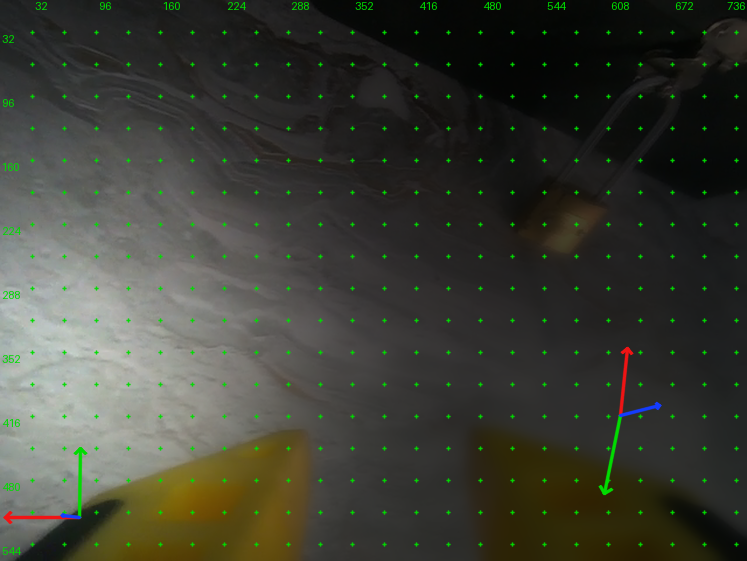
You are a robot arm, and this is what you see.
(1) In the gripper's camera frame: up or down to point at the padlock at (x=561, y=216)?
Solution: Camera frame says up.
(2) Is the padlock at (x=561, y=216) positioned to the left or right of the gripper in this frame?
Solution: Right, I think.
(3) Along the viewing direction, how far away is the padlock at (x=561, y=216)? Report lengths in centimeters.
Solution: Roughly 18.2 centimeters.
